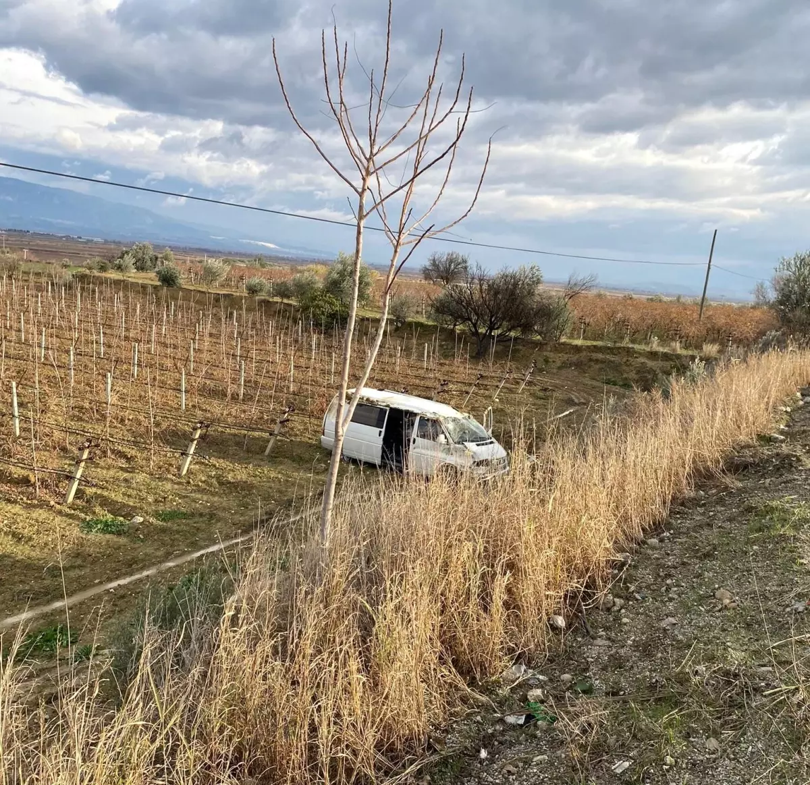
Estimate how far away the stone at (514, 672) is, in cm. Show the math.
Endpoints: (502, 681), (528, 668)
True span ≈ 16.6 cm
Apparent span = sqrt((528 - 502)^2 + (681 - 668)^2) = 29 px
Focal length ≈ 580 px
Distance from the camera = focal length * true span / apparent span = 580 * 16.6 / 29 = 332.0 cm
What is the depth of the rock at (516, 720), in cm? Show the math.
Endpoints: (503, 721), (534, 718)
True span ≈ 15.7 cm
Apparent span = sqrt((534 - 503)^2 + (721 - 718)^2) = 31 px
Distance from the camera = focal length * true span / apparent span = 580 * 15.7 / 31 = 293.7 cm
